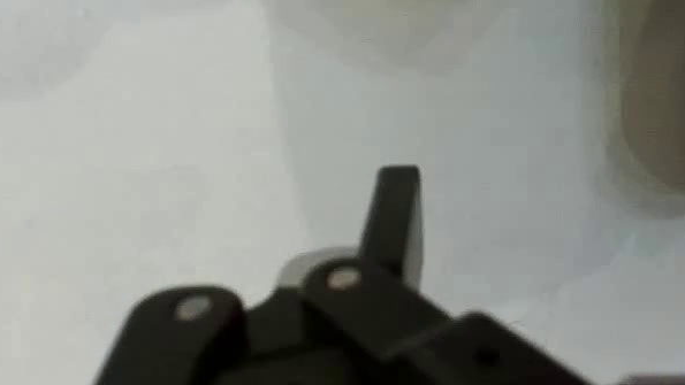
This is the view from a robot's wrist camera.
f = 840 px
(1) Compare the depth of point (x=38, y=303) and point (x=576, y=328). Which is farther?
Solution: It's point (x=576, y=328).
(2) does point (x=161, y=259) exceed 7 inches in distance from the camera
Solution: Yes
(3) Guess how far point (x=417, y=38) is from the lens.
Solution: Maybe 14.1 inches.
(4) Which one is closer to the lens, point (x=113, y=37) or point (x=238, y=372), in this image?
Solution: Point (x=238, y=372) is nearer.
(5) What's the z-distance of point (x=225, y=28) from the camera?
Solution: 12.4 inches or so.
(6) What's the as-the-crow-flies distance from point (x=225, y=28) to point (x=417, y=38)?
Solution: Approximately 3.4 inches.
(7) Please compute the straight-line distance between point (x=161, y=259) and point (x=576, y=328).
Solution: 11.0 inches
